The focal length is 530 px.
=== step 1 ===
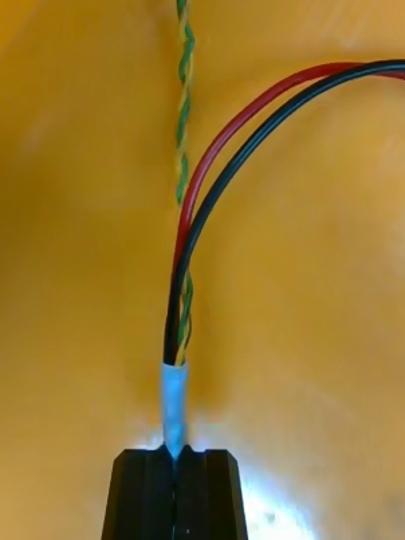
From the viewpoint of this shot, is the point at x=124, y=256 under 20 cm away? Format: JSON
{"result": true}
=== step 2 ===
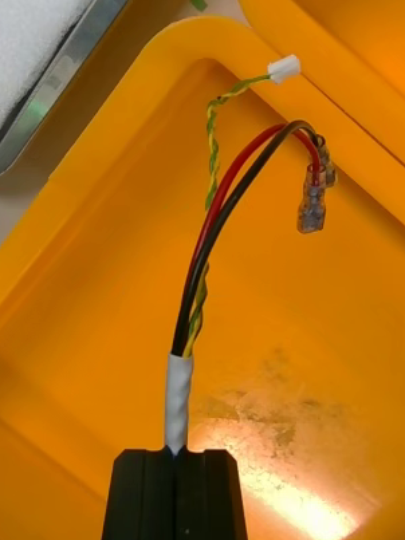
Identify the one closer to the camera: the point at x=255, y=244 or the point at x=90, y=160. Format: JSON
{"result": "point at x=90, y=160"}
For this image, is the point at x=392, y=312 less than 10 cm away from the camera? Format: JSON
{"result": false}
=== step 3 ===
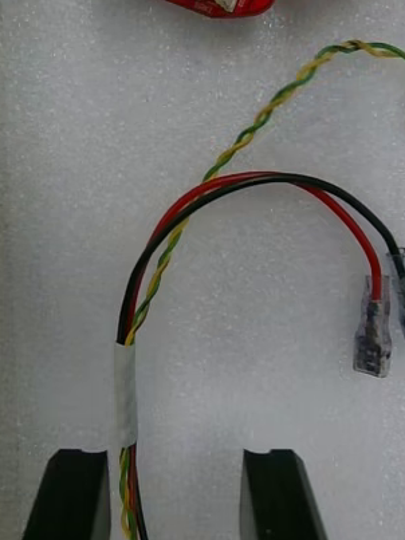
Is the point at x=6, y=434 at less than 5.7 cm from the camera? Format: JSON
{"result": false}
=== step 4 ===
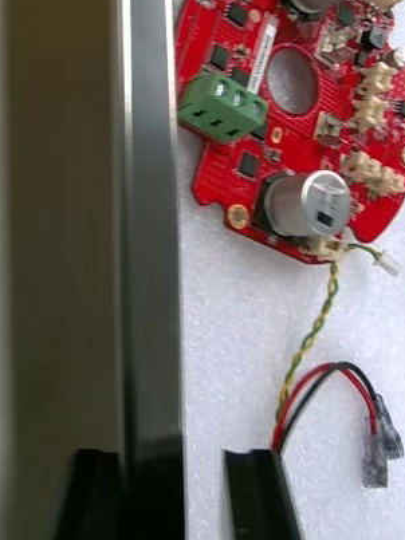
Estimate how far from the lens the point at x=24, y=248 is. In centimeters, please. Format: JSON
{"result_cm": 12.3}
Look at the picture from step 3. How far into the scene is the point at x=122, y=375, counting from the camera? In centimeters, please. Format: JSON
{"result_cm": 12.5}
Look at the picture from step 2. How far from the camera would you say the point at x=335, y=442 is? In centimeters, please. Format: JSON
{"result_cm": 32.0}
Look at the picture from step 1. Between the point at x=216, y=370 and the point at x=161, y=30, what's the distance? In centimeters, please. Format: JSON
{"result_cm": 7.0}
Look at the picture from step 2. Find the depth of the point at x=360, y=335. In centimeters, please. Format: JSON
{"result_cm": 28.8}
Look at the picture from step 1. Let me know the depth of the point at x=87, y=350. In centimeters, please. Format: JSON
{"result_cm": 11.4}
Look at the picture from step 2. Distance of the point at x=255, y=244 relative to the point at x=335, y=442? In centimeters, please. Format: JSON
{"result_cm": 13.1}
